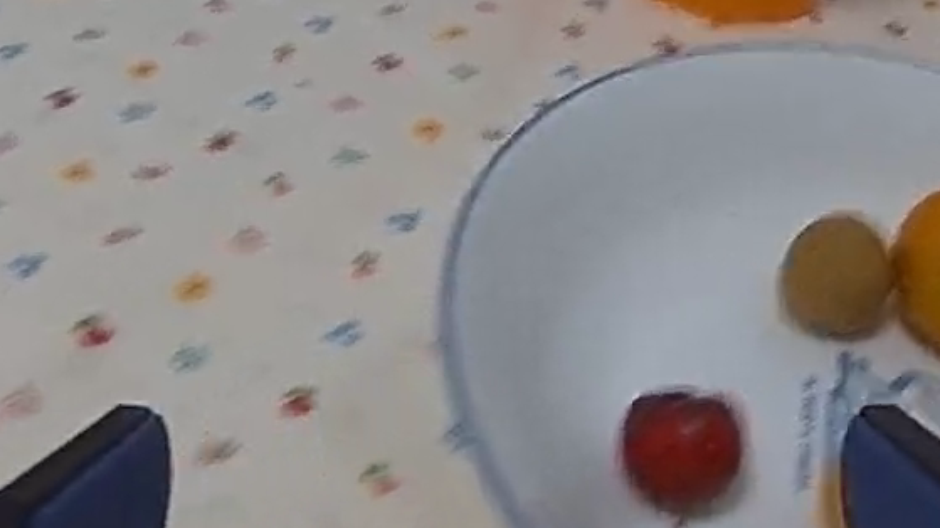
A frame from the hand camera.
1. Poking the white plate near [623, 237] so it moves away from the image's vertical centre line: right or left side?
left
2. Would a gripper starting at the right edge of the image have less or more risk of hitting the white plate near [623, 237] than one at the left edge?
more
